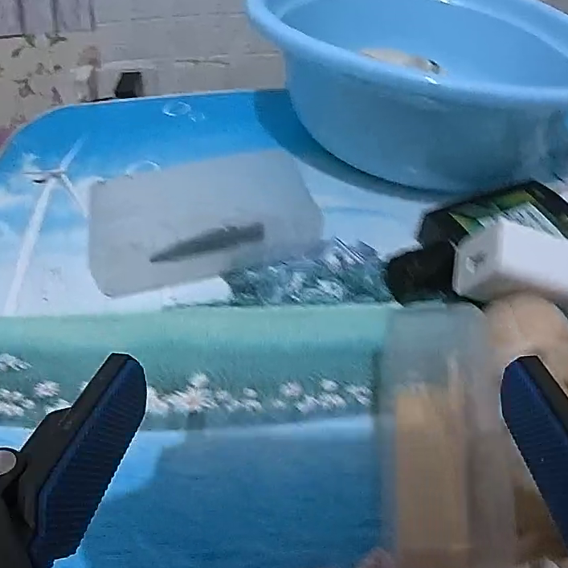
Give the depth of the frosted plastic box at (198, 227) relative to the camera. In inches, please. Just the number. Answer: 8.8
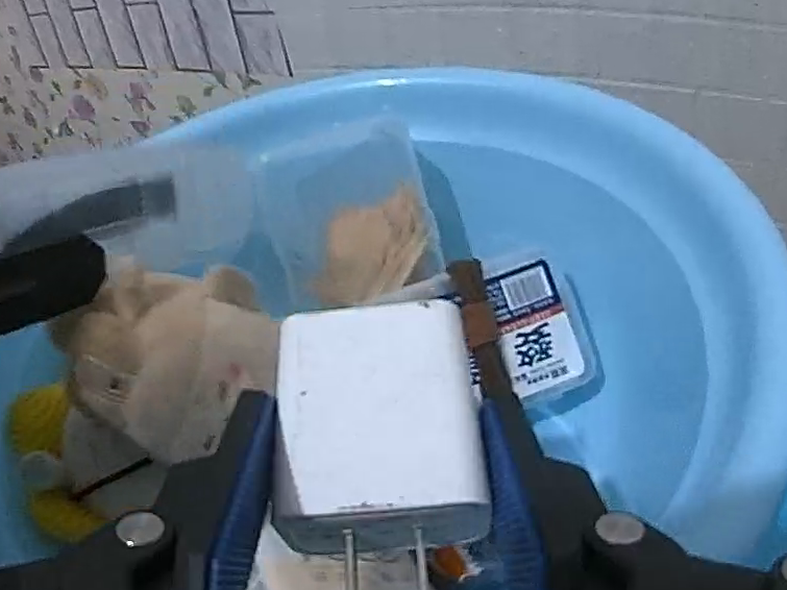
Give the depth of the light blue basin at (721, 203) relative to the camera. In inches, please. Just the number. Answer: 6.3
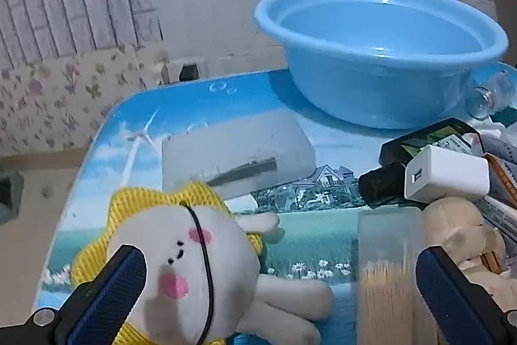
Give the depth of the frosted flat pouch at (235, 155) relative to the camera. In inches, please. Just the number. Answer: 9.1
